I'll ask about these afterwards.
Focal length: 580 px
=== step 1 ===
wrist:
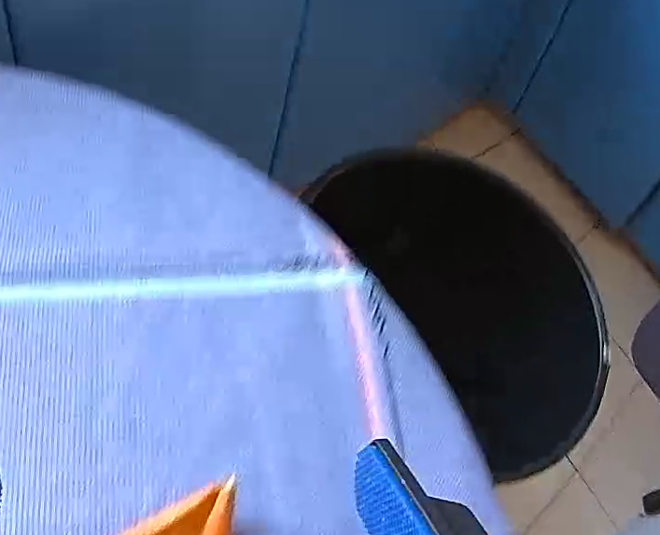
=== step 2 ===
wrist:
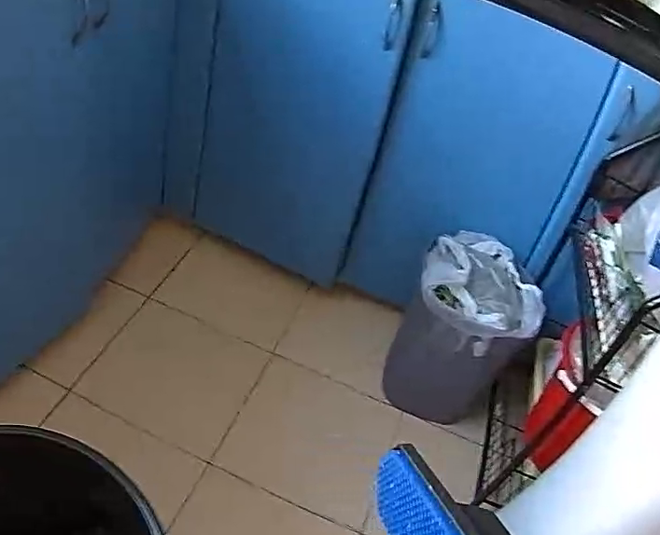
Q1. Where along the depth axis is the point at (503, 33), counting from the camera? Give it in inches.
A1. approximately 36.6 inches

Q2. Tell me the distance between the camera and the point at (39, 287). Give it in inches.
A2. approximately 35.8 inches

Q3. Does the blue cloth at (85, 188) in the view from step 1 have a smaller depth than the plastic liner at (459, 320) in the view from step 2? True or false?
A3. true

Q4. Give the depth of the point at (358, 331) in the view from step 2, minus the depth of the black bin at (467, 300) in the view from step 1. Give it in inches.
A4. 33.2 inches

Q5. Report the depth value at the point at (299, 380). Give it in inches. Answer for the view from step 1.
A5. approximately 7.6 inches

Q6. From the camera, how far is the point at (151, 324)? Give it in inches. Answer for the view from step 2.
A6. approximately 45.2 inches

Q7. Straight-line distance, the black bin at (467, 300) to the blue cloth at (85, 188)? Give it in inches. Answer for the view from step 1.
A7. approximately 12.9 inches

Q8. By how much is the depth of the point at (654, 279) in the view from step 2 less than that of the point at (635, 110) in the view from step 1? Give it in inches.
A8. 17.4 inches

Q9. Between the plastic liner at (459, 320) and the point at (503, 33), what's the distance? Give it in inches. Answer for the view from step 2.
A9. approximately 19.8 inches

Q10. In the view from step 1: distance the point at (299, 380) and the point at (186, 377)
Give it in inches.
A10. approximately 1.5 inches

